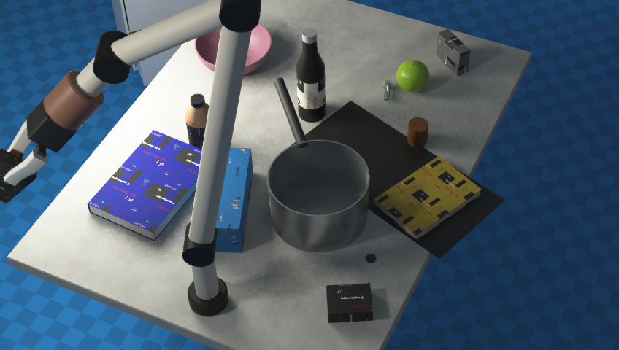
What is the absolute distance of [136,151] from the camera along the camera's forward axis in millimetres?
2337

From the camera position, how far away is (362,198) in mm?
2125

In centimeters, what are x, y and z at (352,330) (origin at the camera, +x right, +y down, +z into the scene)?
(8.0, 28.8, 205.6)

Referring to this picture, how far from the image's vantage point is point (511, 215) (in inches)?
123.25

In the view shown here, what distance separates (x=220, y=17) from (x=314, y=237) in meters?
0.697

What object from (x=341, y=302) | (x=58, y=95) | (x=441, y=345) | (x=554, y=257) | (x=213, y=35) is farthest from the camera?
(x=554, y=257)

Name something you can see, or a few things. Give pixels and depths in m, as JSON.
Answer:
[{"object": "box", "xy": [452, 52], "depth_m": 2.481}]

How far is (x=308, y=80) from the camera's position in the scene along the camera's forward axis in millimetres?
2329

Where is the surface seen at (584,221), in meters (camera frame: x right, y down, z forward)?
(0.768, 0.130, 3.110)

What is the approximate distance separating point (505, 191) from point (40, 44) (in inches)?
62.92

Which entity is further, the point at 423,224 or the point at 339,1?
the point at 339,1

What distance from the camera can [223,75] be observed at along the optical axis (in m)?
1.646

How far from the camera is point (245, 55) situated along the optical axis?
1629 mm

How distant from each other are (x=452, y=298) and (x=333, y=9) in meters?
0.838

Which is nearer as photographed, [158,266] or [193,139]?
[158,266]

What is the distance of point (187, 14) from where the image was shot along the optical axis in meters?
1.608

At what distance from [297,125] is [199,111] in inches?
8.17

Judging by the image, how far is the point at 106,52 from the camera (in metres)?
1.710
